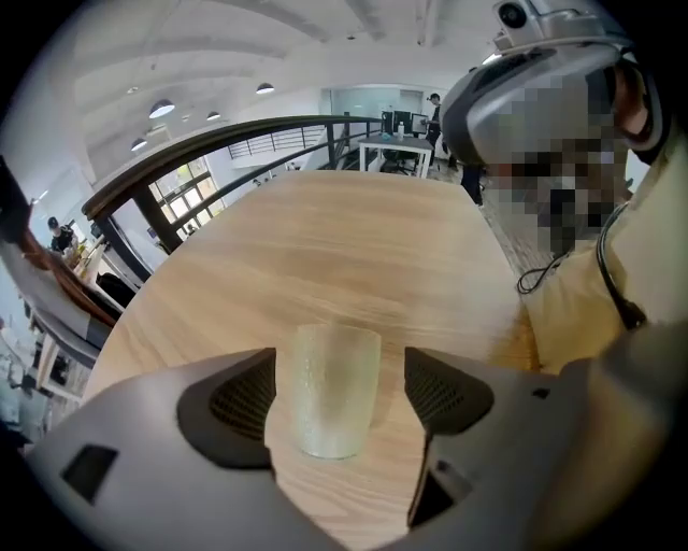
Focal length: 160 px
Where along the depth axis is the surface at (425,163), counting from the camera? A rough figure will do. 53 inches.
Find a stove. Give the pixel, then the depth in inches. Not in this picture.
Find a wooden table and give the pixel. (354,249)
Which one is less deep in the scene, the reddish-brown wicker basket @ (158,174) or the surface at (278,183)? Reddish-brown wicker basket not found.
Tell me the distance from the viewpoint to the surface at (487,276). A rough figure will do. 9 inches.
